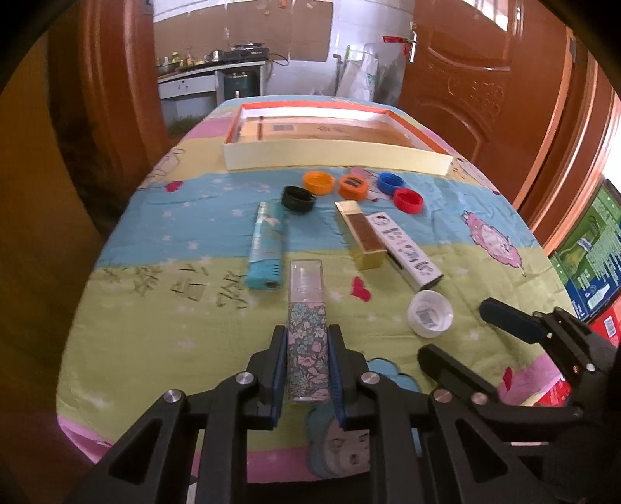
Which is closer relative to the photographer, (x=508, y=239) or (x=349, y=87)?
(x=508, y=239)

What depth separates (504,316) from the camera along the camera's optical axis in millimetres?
125

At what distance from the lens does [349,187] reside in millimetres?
214

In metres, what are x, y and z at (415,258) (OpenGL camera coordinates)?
(0.079, 0.009, -0.163)

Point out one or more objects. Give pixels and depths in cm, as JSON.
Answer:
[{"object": "gold box", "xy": [361, 238], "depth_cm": 16.5}, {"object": "white box", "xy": [403, 248], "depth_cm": 16.8}, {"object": "floral lighter", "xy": [306, 342], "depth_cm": 10.8}, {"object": "bedsheet", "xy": [155, 294], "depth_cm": 14.0}, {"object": "turquoise lighter", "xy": [263, 248], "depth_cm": 16.0}, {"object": "white cap", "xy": [431, 313], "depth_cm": 14.5}]

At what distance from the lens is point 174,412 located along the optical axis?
5.7cm

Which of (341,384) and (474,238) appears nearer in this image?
(341,384)

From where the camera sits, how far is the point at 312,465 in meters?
0.090

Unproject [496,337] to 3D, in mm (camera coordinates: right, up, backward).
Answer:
(143, -51, -134)

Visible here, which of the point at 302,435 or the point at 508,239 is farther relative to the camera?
the point at 508,239

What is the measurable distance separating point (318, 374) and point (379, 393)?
36 millimetres

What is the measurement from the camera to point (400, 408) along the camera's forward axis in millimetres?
62

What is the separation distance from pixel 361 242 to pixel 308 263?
0.047m

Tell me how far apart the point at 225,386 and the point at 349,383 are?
4.4cm

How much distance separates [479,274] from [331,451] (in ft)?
0.601

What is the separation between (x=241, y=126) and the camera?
0.324 meters

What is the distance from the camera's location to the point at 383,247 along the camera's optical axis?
159 millimetres

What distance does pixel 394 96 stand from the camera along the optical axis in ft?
4.130
